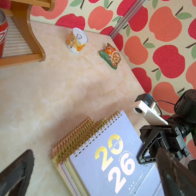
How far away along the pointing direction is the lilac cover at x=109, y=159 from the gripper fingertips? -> 9.3 cm
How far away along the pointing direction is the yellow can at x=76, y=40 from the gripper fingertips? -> 42.7 cm
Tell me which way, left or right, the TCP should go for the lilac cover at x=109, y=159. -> Right
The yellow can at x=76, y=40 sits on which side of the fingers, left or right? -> Left
